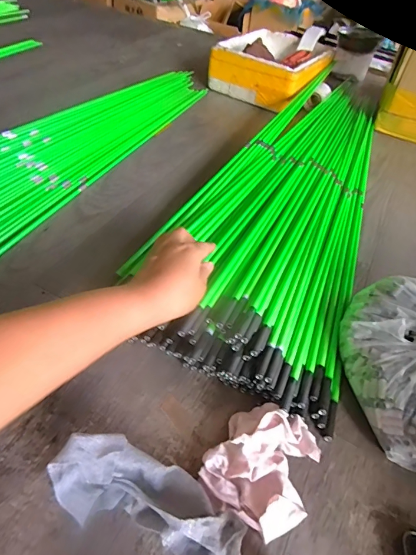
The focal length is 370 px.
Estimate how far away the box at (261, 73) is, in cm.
95.1
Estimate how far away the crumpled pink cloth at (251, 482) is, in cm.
32.2
